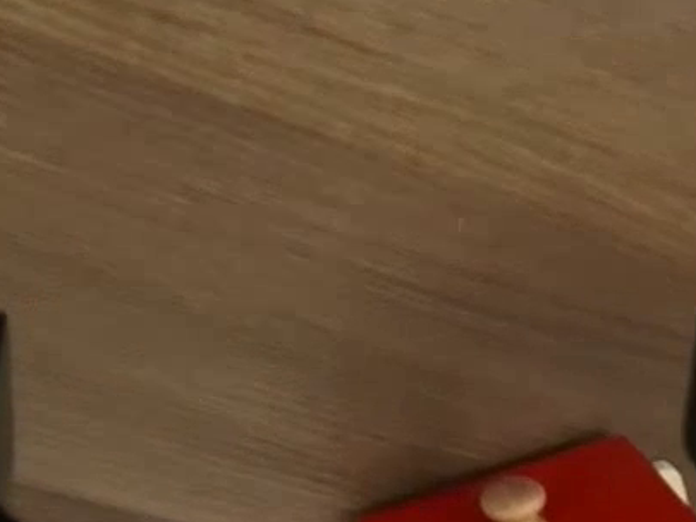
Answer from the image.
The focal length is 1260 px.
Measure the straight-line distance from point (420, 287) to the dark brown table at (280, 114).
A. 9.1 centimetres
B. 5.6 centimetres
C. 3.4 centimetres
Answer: A
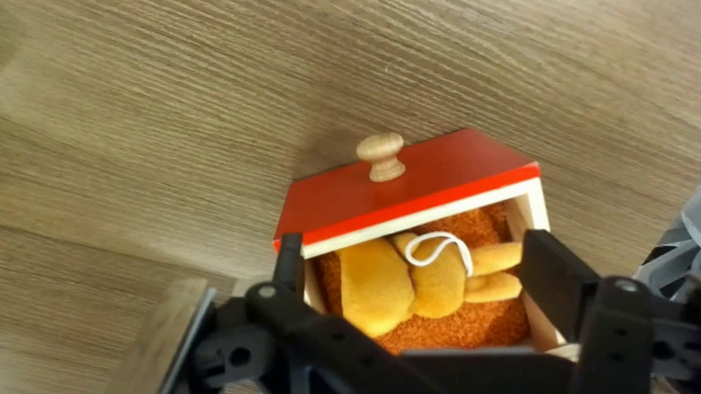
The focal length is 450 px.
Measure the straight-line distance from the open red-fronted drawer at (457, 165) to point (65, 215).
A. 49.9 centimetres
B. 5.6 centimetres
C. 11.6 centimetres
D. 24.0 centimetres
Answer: D
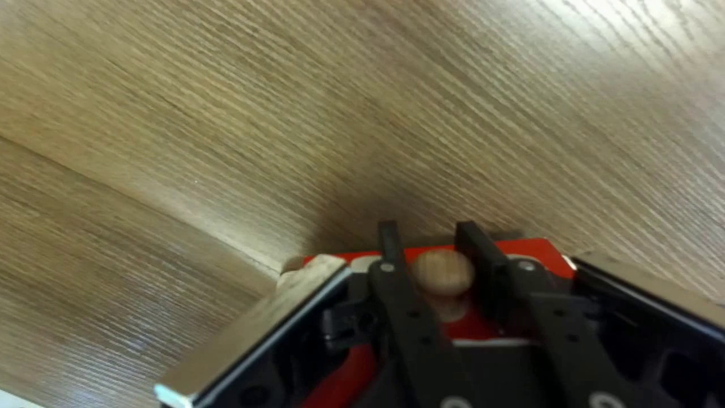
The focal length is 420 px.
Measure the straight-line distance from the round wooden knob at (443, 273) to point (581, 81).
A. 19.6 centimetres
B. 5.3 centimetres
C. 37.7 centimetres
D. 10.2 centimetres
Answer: D
